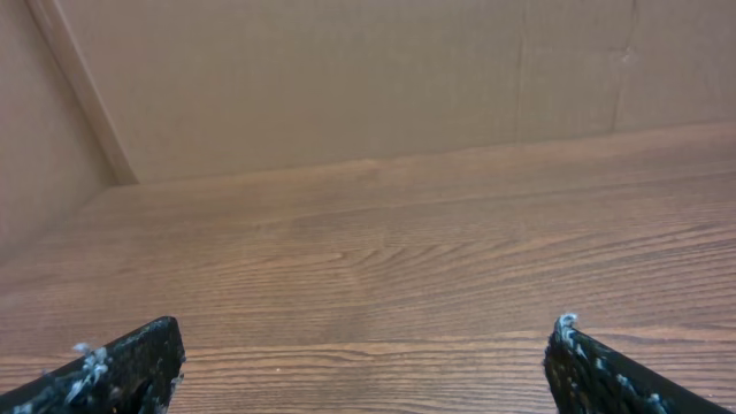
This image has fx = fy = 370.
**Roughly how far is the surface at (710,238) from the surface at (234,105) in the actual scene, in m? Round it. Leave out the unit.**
0.63

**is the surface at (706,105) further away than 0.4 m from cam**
Yes

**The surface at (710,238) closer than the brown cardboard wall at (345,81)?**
Yes

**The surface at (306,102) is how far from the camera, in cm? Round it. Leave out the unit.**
59

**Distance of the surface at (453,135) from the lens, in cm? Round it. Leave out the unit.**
60

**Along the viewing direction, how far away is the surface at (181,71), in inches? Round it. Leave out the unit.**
23

